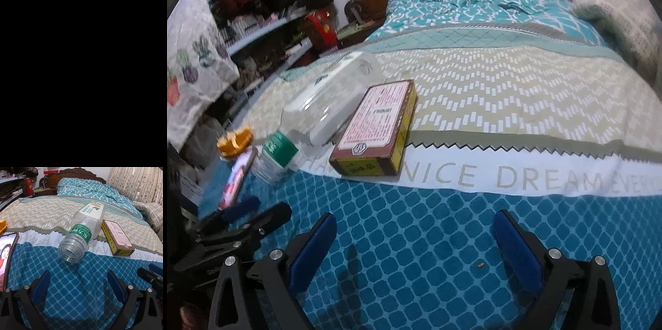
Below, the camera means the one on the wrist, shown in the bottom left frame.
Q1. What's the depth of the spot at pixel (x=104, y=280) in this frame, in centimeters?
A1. Depth: 12.5 cm.

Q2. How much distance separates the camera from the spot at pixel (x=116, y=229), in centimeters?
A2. About 20.1 cm from the camera.

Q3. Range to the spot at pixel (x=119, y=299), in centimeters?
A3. Its depth is about 6.5 cm.

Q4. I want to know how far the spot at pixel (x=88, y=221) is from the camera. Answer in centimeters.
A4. It's 13.5 cm away.

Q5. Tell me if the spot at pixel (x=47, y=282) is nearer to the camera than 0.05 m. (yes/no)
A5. No.

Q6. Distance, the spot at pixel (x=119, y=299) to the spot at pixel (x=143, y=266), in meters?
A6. Around 0.161 m, point to point.

